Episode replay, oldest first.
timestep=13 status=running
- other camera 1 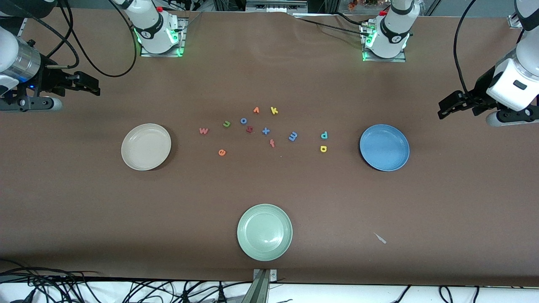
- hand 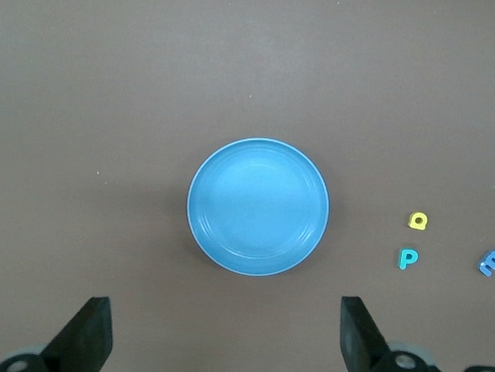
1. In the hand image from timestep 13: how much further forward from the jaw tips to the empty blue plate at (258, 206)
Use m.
0.396
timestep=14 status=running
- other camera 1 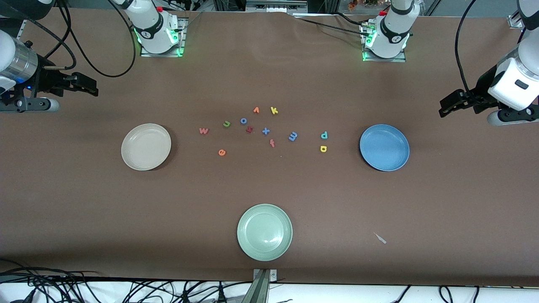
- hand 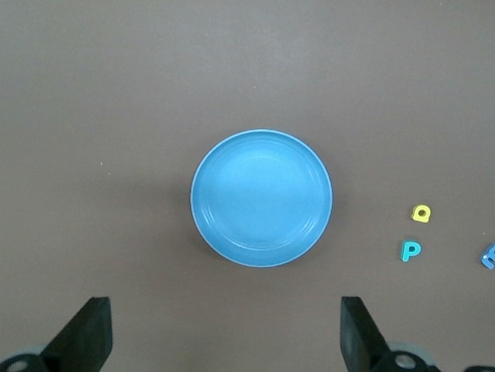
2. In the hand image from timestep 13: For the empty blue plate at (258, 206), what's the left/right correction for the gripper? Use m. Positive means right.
+0.019
